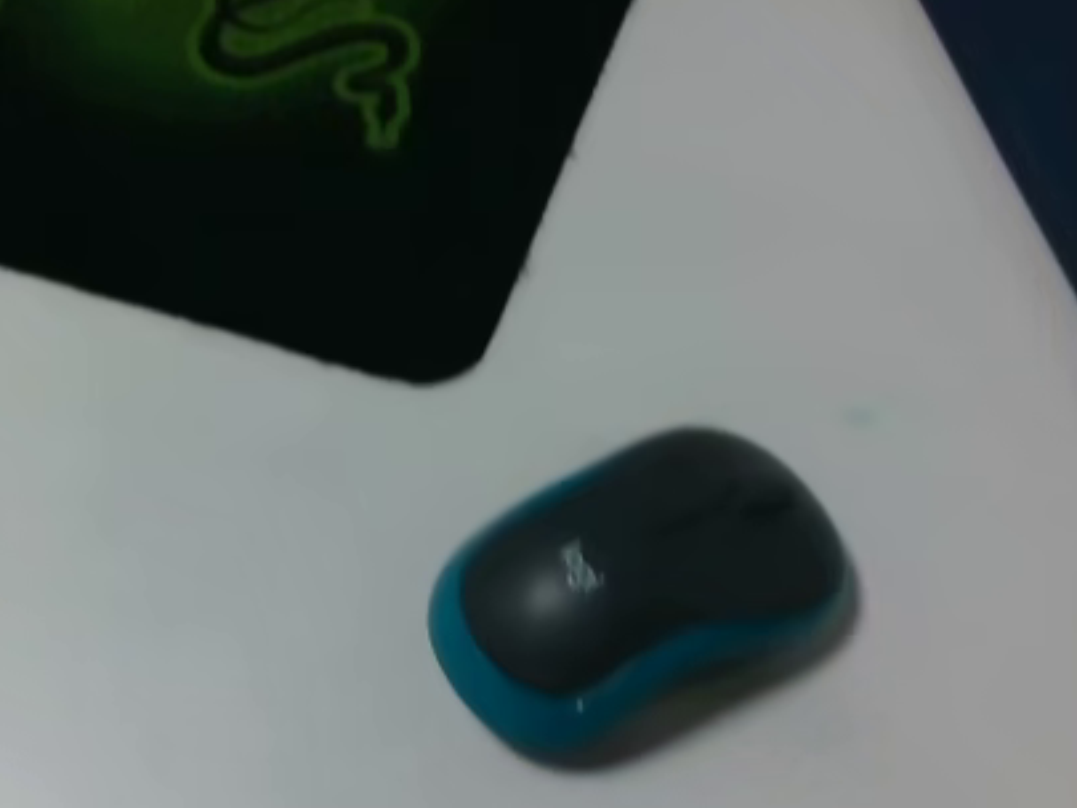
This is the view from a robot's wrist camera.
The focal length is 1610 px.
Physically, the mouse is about 3.7in in length.
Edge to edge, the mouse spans 2.1in.
